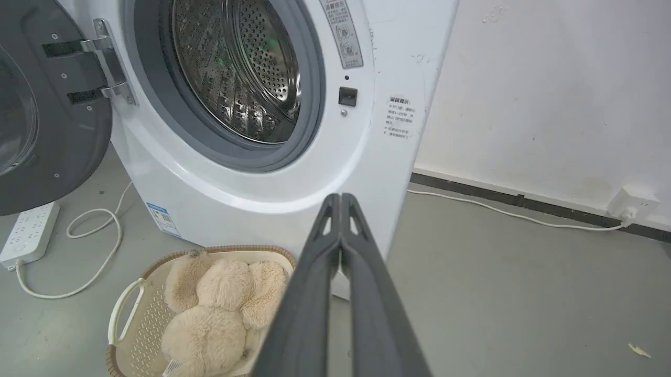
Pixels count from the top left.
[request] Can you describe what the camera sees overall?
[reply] A white front-loading washing machine stands near a white wall, with a basket holding a fluffy cream plush toy in front of it. A white power strip and cable lie on the floor at the left, and another cable runs along the wall to a socket at the right. The dark gripper reaches up from the bottom of the view.
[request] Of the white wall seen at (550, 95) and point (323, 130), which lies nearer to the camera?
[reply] Point (323, 130) is closer to the camera.
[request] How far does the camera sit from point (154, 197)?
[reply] Close to 60.9 cm.
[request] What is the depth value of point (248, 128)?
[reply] 53.9 cm, roughly.
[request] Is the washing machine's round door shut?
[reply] No, the round door is swung open to the left.
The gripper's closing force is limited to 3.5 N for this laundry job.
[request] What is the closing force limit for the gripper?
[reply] 3.5 N
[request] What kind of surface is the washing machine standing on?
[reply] It is standing on a plain grey floor.
